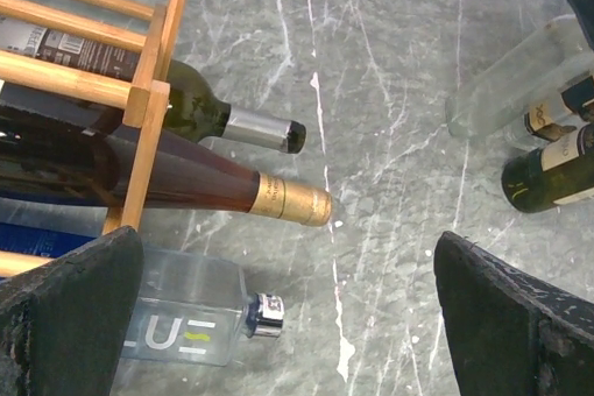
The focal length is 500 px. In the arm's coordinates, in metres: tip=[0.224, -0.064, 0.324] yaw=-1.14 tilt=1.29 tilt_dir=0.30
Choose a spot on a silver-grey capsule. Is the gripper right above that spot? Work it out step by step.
Silver-grey capsule: at (257, 128)
Going straight down, the gripper lands at: (166, 310)
Gap right in the image ~ 0.059 m
Gap up in the image ~ 0.151 m
Image right, in the arm's axes = (cos(yaw), sin(yaw)) = (cos(-1.14), sin(-1.14)) = (0.418, -0.909)
Image up, in the arm's axes = (-sin(yaw), cos(yaw)) = (0.909, 0.418)
Move = gap right * image right + gap up * image up = 0.059 * (0.418, -0.909) + 0.151 * (0.909, 0.418) = (0.162, 0.009) m
Target = tip + move = (0.224, -0.064) + (0.162, 0.009) = (0.386, -0.055) m
Distance to move = sqrt(0.162**2 + 0.009**2) = 0.162 m
Lined up (within 0.02 m)? 0.162 >= 0.02, so no
